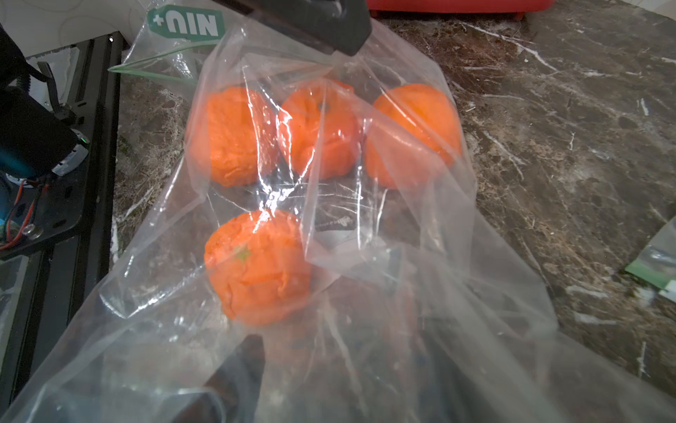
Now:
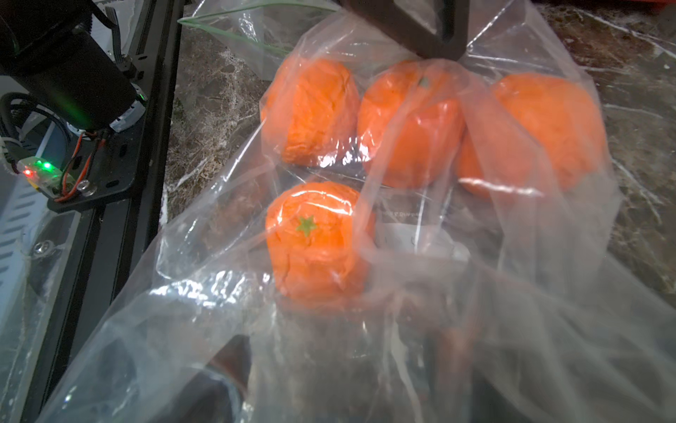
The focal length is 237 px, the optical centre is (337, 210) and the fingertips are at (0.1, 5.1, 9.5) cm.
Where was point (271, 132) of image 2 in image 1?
[196, 168]
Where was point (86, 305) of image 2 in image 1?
[41, 337]
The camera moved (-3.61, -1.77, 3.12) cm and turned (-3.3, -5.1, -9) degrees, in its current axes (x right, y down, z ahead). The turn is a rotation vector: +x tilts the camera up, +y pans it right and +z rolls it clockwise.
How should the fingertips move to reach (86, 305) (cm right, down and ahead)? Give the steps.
Same point in image 1: (41, 337)
Lens distortion: small
Without the rotation = (41, 337) rotated by (3.3, 5.1, 9) degrees = (82, 269)
Disparity in y = 269 - 305 = -36 px
Pixels from centre = 269 - 210 = 59 px
Depth = (focal length * move down - pixels from centre * move ahead) / disparity = (237 * (-1.77) - 59 * 3.12) / (-36) = (-419.49 - 184.08) / (-36) = -603.57 / (-36) = 16.8 cm
Right of the camera ≈ -17.8 cm
Down from the camera ≈ 6.4 cm
From the fingertips = (right, down, depth) - fingertips = (-17.8, 6.4, 16.8) - (0.1, 5.1, 9.5) = (-17.9, 1.3, 7.3) cm
Between the fingers? no
